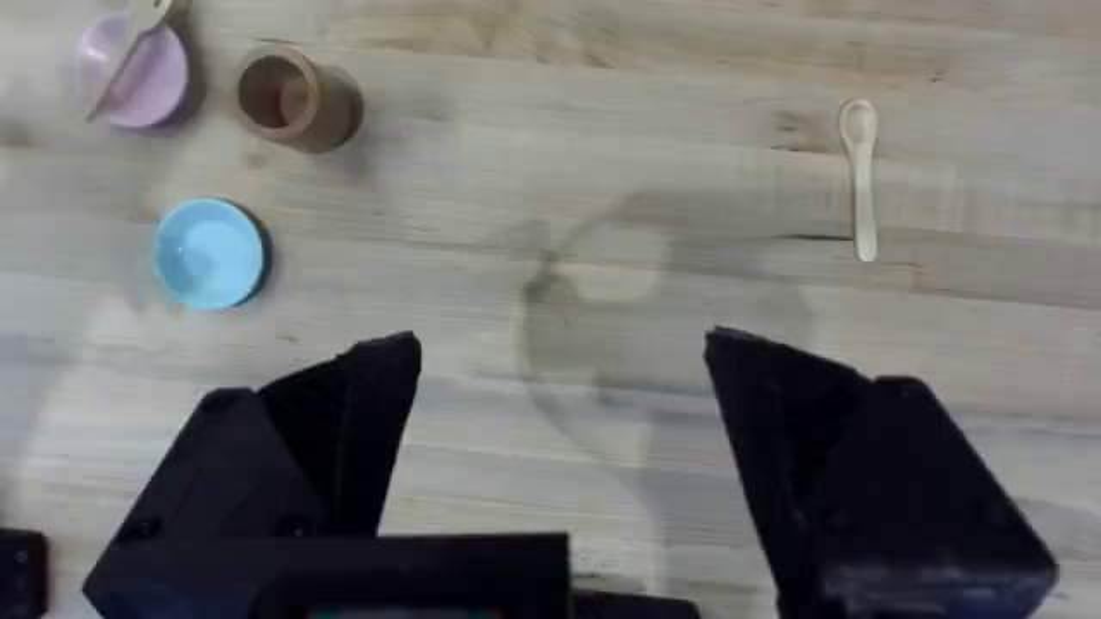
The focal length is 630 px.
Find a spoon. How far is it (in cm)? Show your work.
Position in the image: (857, 121)
Opposite edges: (858, 100), (858, 255)
Size in the image = 255 - 100 = 155 px
Actual size ~ 10.7 cm
Distance = focal length * actual size / size in the image = 630 * 10.7 / 155 = 43.5 cm
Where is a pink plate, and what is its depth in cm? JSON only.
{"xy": [150, 86], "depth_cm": 43.9}
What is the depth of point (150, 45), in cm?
43.6
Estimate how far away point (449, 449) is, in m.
0.464
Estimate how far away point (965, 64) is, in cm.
43.2
